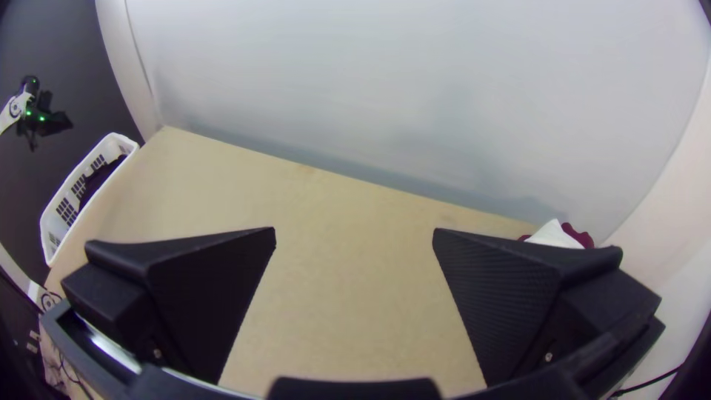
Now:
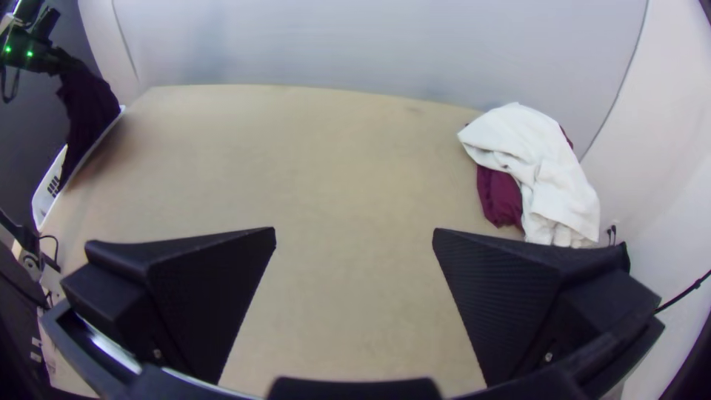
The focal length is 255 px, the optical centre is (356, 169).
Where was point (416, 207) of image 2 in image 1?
[438, 344]
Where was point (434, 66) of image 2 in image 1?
[476, 157]
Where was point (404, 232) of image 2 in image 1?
[423, 369]
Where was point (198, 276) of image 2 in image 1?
on the gripper
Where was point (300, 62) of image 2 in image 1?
[329, 131]
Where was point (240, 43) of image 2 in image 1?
[263, 98]
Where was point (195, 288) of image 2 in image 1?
on the gripper
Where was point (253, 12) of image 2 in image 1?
[279, 67]
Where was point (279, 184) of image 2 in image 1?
[306, 308]
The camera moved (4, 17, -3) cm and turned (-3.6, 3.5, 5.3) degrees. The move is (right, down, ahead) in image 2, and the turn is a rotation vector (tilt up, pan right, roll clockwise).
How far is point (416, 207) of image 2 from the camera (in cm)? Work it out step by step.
Same point in image 1: (438, 344)
Lens distortion: too large to triangulate
Estimated depth ≈ 34.2 cm
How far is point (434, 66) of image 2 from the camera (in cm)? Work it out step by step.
Same point in image 1: (476, 157)
Lens distortion: too large to triangulate
Estimated depth ≈ 56.7 cm
